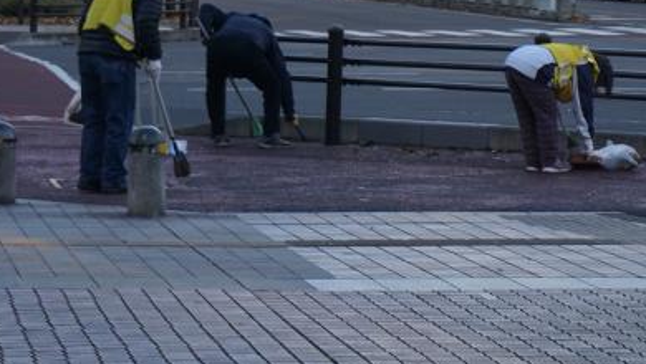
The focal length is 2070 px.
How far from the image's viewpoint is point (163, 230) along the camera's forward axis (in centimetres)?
1327

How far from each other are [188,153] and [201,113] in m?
5.68

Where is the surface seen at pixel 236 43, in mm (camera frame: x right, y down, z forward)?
(-802, -1275, 19049)

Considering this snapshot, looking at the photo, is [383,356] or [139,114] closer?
[383,356]

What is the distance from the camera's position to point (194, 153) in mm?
19024

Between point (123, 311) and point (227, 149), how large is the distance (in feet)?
31.4

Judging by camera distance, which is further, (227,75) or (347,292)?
(227,75)

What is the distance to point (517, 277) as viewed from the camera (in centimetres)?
1146

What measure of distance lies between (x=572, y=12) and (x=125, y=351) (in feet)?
158

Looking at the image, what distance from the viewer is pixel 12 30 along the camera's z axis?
43.8 m

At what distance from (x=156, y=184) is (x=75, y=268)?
2.54 m

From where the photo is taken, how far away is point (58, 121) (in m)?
22.4

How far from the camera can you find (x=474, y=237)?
13.2 m

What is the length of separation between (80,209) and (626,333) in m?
5.70

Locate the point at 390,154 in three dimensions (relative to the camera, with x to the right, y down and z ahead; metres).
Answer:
(0.63, -0.26, 19.59)

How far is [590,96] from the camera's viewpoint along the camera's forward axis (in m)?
18.4

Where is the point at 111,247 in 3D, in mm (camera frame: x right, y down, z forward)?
(-1264, 392, 12365)

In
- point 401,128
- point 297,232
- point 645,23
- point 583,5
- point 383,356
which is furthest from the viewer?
point 583,5

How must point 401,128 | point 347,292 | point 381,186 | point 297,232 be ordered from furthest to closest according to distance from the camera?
point 401,128 > point 381,186 > point 297,232 > point 347,292

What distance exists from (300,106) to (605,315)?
1555 cm

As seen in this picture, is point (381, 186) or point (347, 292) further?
point (381, 186)

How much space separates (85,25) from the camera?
611 inches

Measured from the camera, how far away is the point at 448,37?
147 ft
